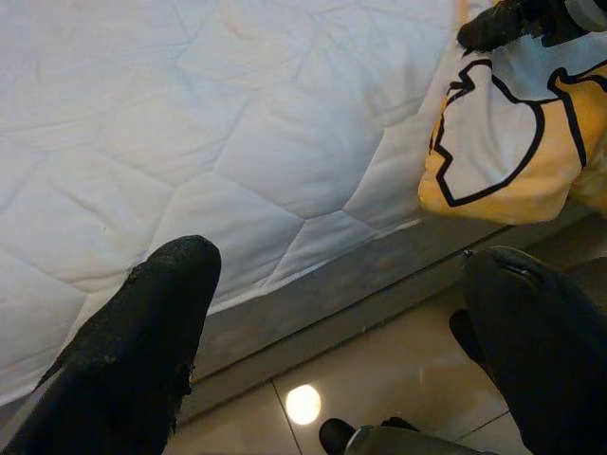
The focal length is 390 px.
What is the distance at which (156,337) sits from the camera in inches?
2.64

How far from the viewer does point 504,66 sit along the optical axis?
1.106 ft

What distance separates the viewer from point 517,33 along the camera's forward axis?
11.65 inches

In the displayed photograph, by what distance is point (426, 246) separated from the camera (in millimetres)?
469

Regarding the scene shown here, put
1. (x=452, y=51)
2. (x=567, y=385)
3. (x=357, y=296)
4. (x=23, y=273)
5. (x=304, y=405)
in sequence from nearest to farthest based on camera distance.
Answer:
1. (x=567, y=385)
2. (x=23, y=273)
3. (x=452, y=51)
4. (x=357, y=296)
5. (x=304, y=405)

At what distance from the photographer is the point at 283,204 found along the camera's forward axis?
0.331 metres

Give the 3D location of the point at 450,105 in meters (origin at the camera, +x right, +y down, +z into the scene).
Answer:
(0.126, -0.108, 0.336)

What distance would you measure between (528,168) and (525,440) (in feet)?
0.989

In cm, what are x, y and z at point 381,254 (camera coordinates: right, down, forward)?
(8.3, 2.8, 42.8)

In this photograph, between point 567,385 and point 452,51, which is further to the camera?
point 452,51

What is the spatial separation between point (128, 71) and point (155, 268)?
355mm

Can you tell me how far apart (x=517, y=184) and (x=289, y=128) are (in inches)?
7.75

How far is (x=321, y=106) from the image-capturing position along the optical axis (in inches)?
13.20

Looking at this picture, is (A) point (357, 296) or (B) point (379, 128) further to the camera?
(A) point (357, 296)

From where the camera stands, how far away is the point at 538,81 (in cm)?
33.3

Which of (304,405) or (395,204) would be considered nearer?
(395,204)

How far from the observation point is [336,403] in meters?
0.760

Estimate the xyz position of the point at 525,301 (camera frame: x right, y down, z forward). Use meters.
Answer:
(0.044, 0.014, 0.076)

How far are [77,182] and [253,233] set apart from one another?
0.153 m

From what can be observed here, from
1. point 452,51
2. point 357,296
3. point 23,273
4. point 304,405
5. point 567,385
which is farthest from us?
point 304,405

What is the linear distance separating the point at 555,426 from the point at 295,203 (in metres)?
0.279

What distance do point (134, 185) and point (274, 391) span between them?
58.6cm

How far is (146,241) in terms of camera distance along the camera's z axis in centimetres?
31.5
